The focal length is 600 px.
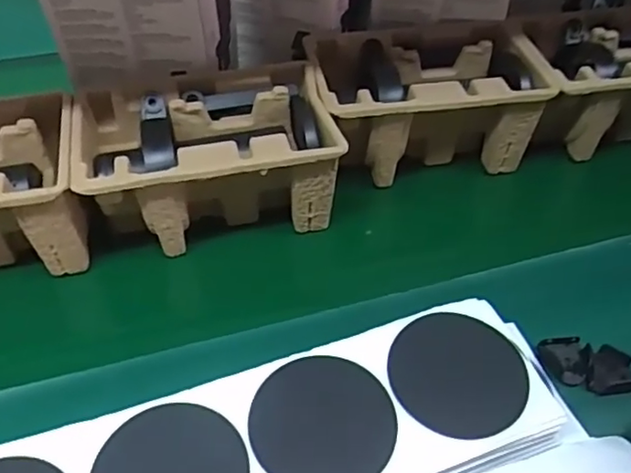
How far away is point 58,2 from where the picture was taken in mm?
557

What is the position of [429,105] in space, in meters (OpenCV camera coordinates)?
(0.104, -0.120, 0.547)

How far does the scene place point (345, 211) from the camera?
608 millimetres

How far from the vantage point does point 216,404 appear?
0.396 meters

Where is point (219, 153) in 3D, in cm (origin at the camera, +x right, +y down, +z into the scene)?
(-7.9, -6.9, 49.4)

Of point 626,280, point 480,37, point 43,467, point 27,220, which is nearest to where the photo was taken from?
point 43,467

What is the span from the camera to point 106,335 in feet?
1.869

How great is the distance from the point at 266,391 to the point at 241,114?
0.286 meters

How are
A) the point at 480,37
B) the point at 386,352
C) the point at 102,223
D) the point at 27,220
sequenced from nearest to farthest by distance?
the point at 386,352 → the point at 27,220 → the point at 102,223 → the point at 480,37

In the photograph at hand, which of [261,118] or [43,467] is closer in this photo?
[43,467]

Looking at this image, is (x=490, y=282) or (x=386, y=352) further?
(x=490, y=282)

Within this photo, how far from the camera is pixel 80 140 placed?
50.8 cm

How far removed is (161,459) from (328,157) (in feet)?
0.868

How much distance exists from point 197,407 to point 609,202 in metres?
0.526

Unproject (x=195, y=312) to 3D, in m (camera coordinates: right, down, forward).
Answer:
(-0.117, 0.075, 0.582)

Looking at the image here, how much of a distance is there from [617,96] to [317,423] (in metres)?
0.451

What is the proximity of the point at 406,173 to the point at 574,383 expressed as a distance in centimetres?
27.8

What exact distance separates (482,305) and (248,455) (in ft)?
0.682

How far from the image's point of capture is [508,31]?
644mm

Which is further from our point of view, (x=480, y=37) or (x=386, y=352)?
(x=480, y=37)

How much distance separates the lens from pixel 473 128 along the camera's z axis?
0.637 m

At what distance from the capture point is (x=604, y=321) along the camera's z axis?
0.484 m

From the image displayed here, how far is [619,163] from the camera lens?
67.6 cm
